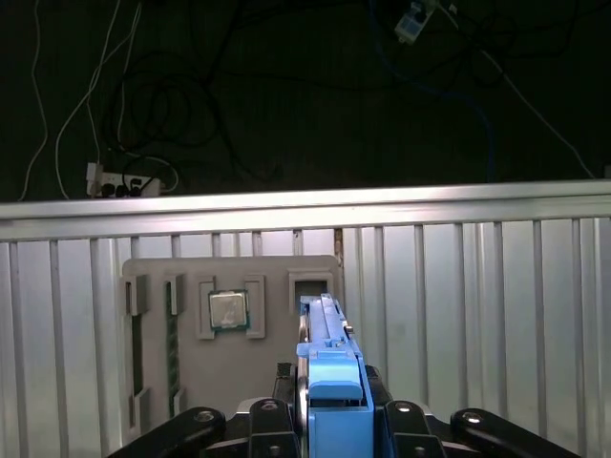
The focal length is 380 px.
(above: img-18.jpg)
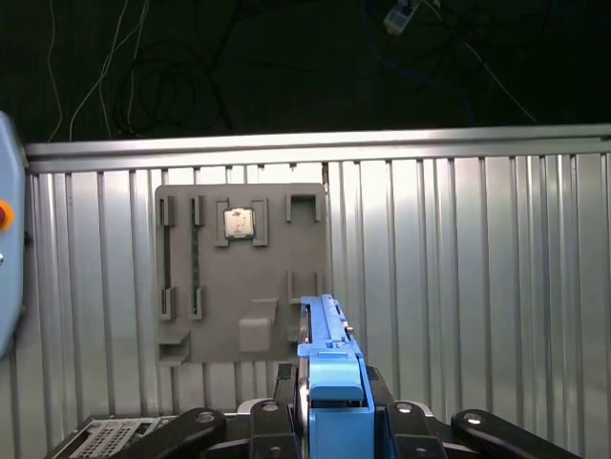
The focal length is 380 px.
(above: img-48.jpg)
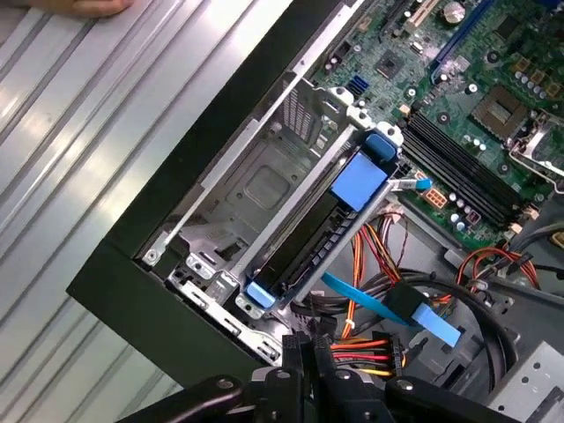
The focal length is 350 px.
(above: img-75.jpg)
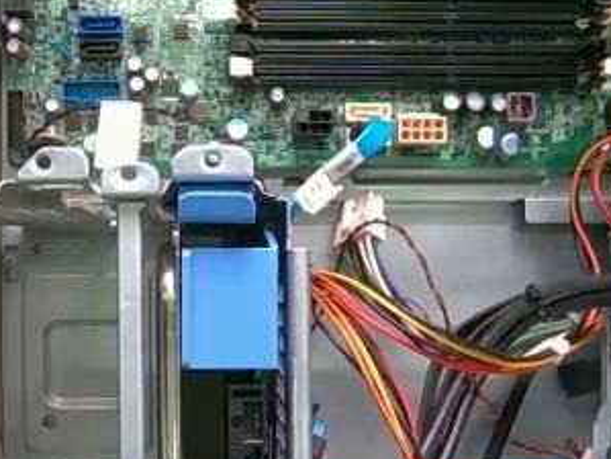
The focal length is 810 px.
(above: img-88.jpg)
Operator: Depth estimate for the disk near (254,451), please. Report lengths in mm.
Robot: approximately 178 millimetres
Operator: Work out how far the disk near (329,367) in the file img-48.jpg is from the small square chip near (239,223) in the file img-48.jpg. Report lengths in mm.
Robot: approximately 340 millimetres
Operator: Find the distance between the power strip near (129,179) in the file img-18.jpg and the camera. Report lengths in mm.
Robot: approximately 1149 millimetres
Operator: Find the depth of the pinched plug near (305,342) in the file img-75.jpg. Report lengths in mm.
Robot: approximately 137 millimetres
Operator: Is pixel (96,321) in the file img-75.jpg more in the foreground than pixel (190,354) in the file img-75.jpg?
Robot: nope
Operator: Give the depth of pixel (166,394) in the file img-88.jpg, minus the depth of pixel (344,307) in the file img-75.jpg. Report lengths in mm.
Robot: -100 millimetres
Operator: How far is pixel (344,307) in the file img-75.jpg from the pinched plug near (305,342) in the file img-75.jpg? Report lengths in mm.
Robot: approximately 148 millimetres
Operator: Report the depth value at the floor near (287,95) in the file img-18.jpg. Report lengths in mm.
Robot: approximately 1186 millimetres
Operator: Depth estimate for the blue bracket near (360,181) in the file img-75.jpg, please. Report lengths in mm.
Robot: approximately 192 millimetres
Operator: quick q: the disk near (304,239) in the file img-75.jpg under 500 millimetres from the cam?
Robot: yep
